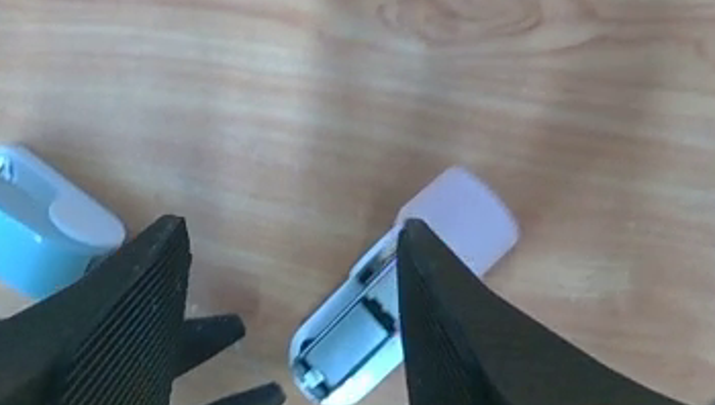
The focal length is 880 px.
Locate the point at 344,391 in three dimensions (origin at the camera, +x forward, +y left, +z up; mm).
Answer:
(258, 4, -54)

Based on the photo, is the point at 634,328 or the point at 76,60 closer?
the point at 634,328

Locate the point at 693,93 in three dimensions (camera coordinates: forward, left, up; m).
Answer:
(0.227, -0.086, 0.028)

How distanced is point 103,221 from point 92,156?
0.080ft

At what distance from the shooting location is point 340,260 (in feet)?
0.881

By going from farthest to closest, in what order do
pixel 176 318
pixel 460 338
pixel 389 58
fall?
pixel 389 58
pixel 176 318
pixel 460 338

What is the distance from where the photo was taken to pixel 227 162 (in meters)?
0.277

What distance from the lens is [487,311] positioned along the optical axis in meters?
0.104

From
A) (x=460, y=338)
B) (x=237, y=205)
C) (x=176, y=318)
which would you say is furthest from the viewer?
(x=237, y=205)

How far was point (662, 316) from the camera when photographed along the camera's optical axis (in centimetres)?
23.8

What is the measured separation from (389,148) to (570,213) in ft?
0.178

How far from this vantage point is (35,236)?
0.265 m

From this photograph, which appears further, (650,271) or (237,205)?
(237,205)

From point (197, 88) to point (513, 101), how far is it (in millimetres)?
101

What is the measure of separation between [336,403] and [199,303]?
58mm

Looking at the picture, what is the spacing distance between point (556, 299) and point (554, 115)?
0.051m

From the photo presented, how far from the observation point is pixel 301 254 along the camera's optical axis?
10.73 inches

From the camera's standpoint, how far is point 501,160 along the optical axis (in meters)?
0.247

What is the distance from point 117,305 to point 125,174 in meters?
0.196

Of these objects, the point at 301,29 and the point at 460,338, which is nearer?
the point at 460,338

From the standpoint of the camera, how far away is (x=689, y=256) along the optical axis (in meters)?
0.234

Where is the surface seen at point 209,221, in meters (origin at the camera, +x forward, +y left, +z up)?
(0.282, 0.048, -0.006)

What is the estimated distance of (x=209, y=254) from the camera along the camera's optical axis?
0.284 m
